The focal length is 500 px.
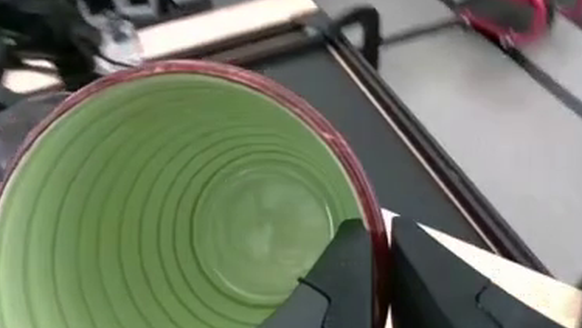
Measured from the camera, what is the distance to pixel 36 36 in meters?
0.580

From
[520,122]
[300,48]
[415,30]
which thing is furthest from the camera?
[415,30]

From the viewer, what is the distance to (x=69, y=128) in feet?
0.404

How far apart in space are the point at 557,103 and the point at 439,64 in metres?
0.572

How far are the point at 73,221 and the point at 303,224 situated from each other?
0.202 feet

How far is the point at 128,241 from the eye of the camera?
0.465 feet

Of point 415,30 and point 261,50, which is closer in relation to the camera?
point 261,50

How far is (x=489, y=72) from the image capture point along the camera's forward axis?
2324 millimetres

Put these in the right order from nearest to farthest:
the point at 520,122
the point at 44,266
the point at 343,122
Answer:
the point at 44,266 → the point at 343,122 → the point at 520,122

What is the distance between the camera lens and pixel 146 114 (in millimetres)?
129

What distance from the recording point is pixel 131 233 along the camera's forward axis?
0.142 m

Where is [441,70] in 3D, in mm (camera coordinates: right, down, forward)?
(725, -449, 2366)

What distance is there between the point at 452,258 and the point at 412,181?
529 mm

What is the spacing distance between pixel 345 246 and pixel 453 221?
49.4 cm

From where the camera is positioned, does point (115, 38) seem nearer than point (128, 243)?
No

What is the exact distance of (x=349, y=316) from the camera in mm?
64

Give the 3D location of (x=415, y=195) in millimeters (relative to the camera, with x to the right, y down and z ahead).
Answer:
(146, 36, 582)

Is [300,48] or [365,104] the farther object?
[300,48]

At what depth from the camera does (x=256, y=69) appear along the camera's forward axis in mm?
798

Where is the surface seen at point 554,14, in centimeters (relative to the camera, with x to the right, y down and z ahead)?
(138.8, -78.5, 252.6)

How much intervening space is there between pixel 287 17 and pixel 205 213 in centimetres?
77.0

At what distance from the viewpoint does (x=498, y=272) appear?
0.347m

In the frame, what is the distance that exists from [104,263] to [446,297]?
9.9 cm
